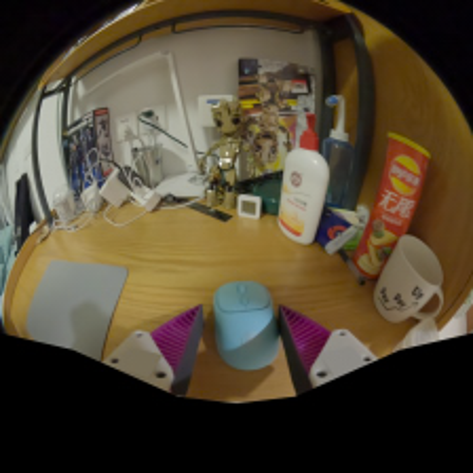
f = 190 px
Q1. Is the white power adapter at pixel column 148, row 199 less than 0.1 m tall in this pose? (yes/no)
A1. Yes.

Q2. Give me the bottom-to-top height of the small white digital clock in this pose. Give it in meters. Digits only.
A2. 0.042

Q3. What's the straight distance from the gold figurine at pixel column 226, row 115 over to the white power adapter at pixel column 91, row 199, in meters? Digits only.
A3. 0.410

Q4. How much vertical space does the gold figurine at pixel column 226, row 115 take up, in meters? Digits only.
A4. 0.216

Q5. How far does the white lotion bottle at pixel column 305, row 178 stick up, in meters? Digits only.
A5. 0.164

